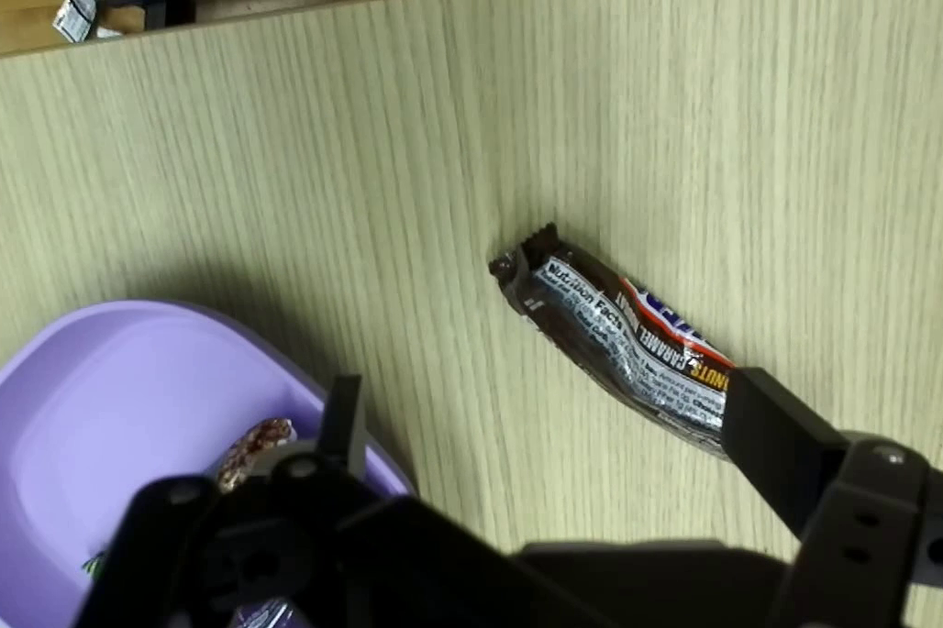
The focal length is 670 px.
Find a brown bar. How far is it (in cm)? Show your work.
Location: (605, 338)
Opposite edges: (591, 378), (658, 298)
Size in pixels = √((658 - 591)² + (378 - 298)²) = 104 px
Physical size ≈ 3.8 cm
Distance = focal length · physical size / size in pixels = 670 · 3.8 / 104 = 24.5 cm
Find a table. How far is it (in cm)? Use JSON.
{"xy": [423, 184], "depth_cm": 23.9}
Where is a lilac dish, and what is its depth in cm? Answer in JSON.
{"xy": [138, 402], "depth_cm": 28.0}
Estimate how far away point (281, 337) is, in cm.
26.4
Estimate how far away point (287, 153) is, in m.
0.240
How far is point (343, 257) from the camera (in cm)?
25.1
